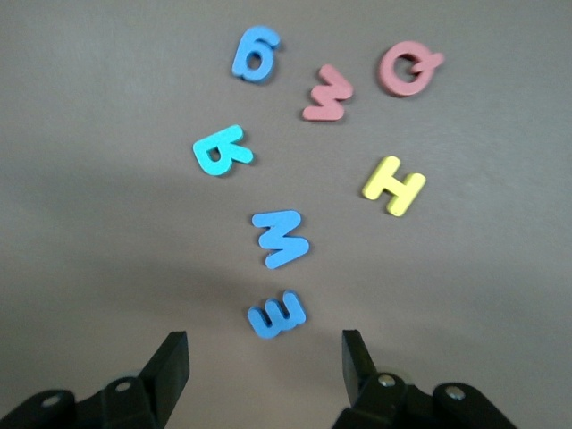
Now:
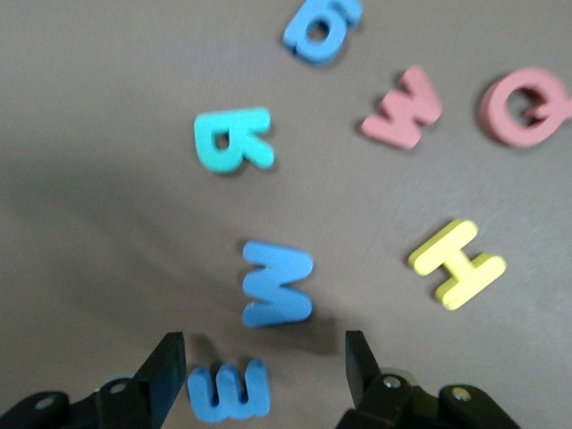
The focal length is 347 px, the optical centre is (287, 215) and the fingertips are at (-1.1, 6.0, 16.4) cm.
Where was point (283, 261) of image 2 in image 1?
[280, 220]
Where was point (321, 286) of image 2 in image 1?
[310, 228]
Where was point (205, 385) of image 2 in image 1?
[259, 315]
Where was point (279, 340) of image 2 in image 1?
[295, 270]
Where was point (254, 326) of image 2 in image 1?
[276, 267]
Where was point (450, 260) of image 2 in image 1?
[388, 185]
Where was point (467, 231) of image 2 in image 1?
[393, 162]
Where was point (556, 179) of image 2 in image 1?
[443, 108]
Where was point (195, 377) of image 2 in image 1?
[251, 311]
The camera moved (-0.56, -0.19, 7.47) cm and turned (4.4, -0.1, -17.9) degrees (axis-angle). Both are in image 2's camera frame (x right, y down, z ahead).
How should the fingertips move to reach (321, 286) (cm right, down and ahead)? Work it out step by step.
Match in image 1: (310, 228)
Lens distortion: small
With the camera's turn undone = (310, 228) rotated by (-4.4, 0.1, 17.9) degrees = (301, 261)
Disparity in y = 261 - 286 = -25 px
Pixels from centre = 261 - 215 = 46 px
Depth = (focal length × move down - pixels from centre × move ahead) / disparity = (347 × (-0.19) - 46 × 7.47) / (-25) = (-65.93 - 343.62) / (-25) = -409.55 / (-25) = 16.4 cm
Right of the camera = (x - centre x) × depth / focal length = (321 - 287) × 16.4 / 347 = 1.6 cm
Down from the camera = (y - centre y) × depth / focal length = (286 - 215) × 16.4 / 347 = 3.4 cm
Offset = (right, down, depth) - fingertips = (1.6, 3.4, 16.4) - (-1.1, 6.0, 16.4) = (2.7, -2.6, 0.0) cm
Between the fingers? no
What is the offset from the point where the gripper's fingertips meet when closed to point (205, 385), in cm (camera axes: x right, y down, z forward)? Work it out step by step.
Match in image 1: (259, 315)
Lens distortion: small
With the camera's turn undone = (259, 315) rotated by (-4.4, 0.1, 17.9) degrees = (225, 330)
Disparity in y = 330 - 385 = -55 px
Pixels from centre = 330 - 215 = 115 px
Depth = (focal length × move down - pixels from centre × move ahead) / disparity = (347 × (-0.19) - 115 × 7.47) / (-55) = (-65.93 - 859.05) / (-55) = -924.98 / (-55) = 16.8 cm
Right of the camera = (x - centre x) × depth / focal length = (205 - 287) × 16.8 / 347 = -4.0 cm
Down from the camera = (y - centre y) × depth / focal length = (385 - 215) × 16.8 / 347 = 8.2 cm
Offset = (right, down, depth) - fingertips = (-4.0, 8.2, 16.8) - (-1.1, 6.0, 16.4) = (-2.9, 2.2, 0.4) cm
Between the fingers? no
